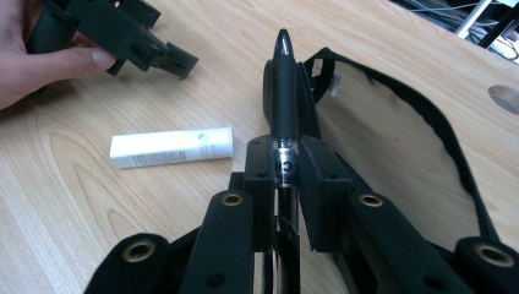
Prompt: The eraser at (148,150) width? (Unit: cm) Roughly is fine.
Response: Approx. 2cm

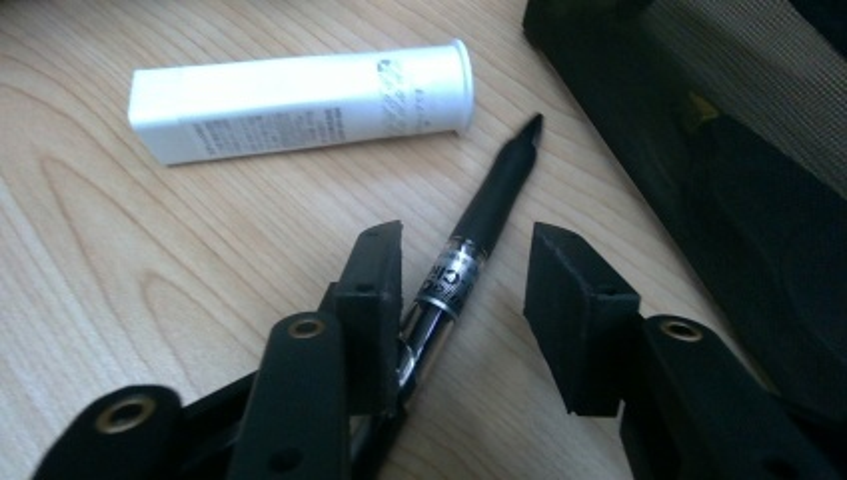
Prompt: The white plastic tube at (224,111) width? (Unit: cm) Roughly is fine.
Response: Approx. 2cm

